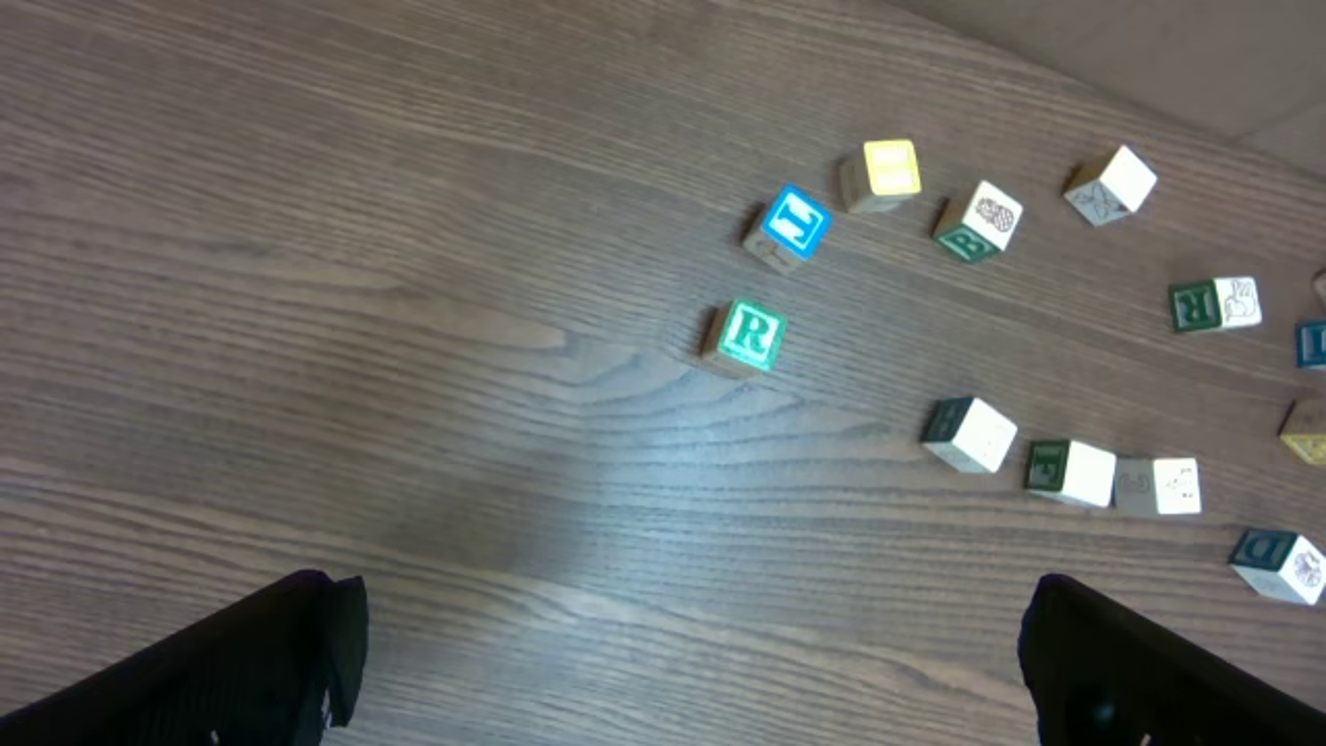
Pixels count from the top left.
Input: How far away does the wooden cube at (1111, 185) sit from the point where this was shot? Give it in inches. Roughly is fine. Number only.
Output: 16
Input: Say how far the wooden cube at (1111, 185) is from the yellow cube at (877, 173). Give it in inches. Roughly is fine. Number only.
Output: 6
